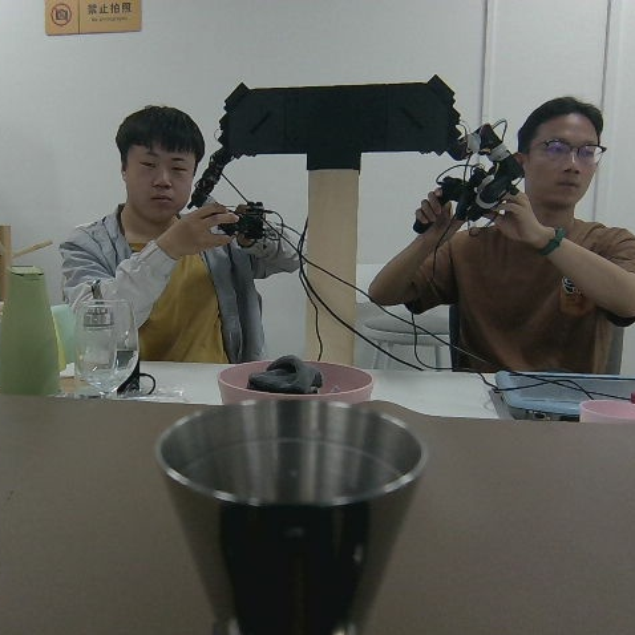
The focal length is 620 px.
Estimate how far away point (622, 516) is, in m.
0.376
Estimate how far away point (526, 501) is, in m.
0.397
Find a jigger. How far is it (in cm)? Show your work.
Pixel: (271, 574)
Endpoints: (180, 519), (401, 519)
Apparent size = 401 - 180 = 221 px
Actual size ≈ 8.6 cm
Depth = focal length * actual size / apparent size = 620 * 8.6 / 221 = 24.1 cm
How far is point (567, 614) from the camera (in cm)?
27.8
